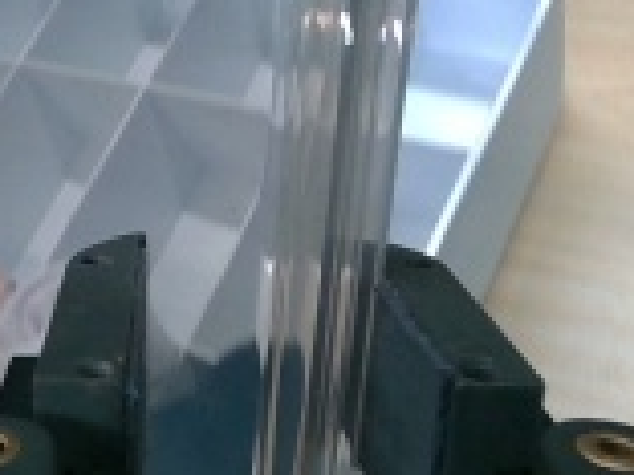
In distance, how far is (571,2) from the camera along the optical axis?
0.34 m

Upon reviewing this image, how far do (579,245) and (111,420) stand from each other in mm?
238

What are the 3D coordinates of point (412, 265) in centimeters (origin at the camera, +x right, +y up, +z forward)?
(1.0, -0.3, 10.0)

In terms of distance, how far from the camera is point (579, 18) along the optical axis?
1.092 ft

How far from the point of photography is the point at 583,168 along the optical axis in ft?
0.99

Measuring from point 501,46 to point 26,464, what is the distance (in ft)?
0.92

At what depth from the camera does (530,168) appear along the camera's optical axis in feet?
0.94

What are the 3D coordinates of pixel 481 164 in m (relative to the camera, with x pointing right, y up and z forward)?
(0.039, 0.018, 0.228)

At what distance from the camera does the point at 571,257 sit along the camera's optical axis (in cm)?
28.9

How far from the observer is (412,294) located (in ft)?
0.30

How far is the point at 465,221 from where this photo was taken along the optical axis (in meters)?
0.23

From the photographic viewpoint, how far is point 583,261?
0.29 metres

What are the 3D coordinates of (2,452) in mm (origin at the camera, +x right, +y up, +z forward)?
(-25, -17, 67)

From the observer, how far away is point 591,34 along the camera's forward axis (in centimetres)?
32.8
